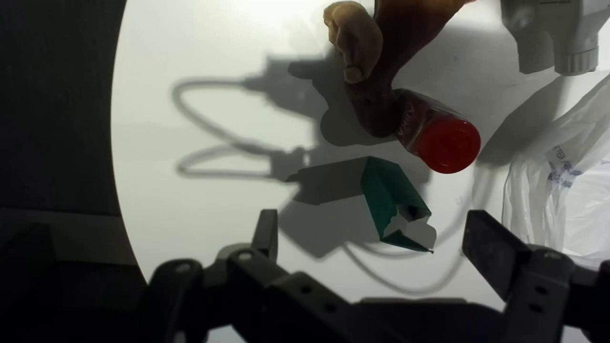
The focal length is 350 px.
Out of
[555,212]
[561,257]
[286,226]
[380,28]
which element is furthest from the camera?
[286,226]

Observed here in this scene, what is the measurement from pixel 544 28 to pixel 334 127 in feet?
0.712

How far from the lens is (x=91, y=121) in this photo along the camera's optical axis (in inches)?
43.35

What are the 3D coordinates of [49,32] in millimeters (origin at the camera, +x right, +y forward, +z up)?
(-731, 999, 403)

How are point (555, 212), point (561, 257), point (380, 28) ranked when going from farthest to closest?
point (555, 212) > point (380, 28) > point (561, 257)

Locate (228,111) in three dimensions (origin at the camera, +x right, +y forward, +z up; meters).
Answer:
(-0.080, 0.360, 0.063)

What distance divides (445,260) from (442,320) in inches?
15.49

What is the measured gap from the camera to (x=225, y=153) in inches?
14.92

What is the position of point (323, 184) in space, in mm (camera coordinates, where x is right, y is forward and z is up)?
(20, 396, -13)

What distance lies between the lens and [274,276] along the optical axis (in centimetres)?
10.0

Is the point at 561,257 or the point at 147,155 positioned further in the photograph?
the point at 147,155

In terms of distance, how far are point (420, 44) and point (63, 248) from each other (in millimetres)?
1468

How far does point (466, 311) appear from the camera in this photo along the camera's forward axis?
0.092 meters

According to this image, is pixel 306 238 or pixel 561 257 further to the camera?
pixel 306 238

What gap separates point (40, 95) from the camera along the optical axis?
3.508ft

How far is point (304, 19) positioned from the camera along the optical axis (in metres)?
0.325

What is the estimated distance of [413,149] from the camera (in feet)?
0.926

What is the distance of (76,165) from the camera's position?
3.811 ft

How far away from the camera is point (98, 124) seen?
110.5cm

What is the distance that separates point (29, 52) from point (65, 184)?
426mm

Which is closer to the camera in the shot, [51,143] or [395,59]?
[395,59]

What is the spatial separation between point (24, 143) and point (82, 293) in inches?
24.83

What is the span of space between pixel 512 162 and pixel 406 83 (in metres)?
0.156
